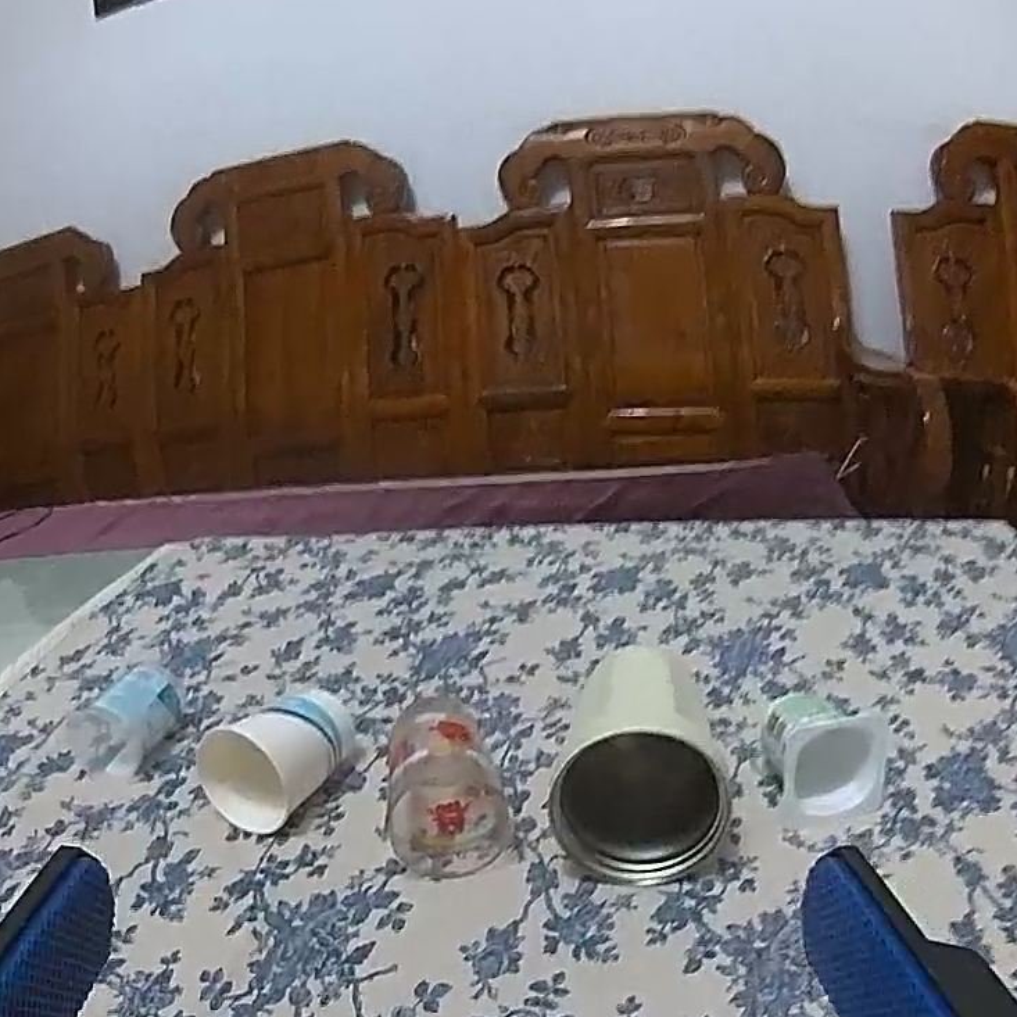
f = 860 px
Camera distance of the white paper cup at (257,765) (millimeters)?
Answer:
481 millimeters
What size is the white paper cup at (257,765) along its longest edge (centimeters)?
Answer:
10.0 centimeters
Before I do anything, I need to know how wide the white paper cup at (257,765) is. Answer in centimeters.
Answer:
5.9 centimeters
